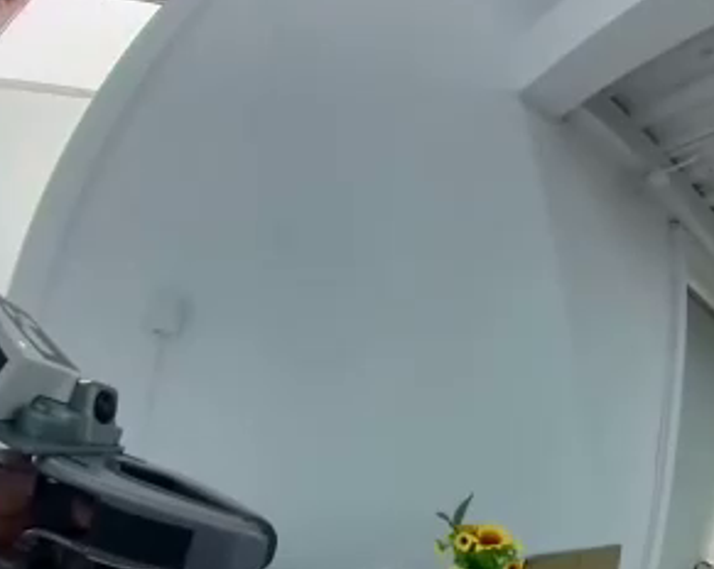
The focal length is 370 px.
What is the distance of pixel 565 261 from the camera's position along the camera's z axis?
4.026 feet

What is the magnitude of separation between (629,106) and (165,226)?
1.799 m

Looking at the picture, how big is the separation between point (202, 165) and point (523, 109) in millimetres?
1106

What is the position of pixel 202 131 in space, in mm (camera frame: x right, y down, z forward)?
(-383, -385, 964)

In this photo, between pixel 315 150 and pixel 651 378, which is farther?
pixel 651 378

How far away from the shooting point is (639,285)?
4.474 ft

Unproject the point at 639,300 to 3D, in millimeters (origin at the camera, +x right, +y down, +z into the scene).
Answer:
(1196, -9, 1341)

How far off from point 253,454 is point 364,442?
262 mm

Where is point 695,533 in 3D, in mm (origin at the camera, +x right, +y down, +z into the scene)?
(2307, 1588, 1451)

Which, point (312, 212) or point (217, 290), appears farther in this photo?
point (312, 212)

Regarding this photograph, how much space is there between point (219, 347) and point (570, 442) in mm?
1114

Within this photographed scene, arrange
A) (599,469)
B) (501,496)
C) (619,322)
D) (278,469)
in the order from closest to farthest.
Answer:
(278,469) → (501,496) → (599,469) → (619,322)

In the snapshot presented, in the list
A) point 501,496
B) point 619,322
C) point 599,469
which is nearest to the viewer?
point 501,496

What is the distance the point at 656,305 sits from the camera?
54.53 inches

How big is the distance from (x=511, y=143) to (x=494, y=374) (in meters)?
0.820

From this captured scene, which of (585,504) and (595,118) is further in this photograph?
(595,118)

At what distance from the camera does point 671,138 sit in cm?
142.0

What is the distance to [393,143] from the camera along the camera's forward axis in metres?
1.113

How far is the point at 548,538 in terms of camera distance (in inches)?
35.96

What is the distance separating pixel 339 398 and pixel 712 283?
97.47 inches

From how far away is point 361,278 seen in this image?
97.6 centimetres

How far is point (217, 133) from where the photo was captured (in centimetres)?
97.3

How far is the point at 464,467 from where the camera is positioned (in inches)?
35.74
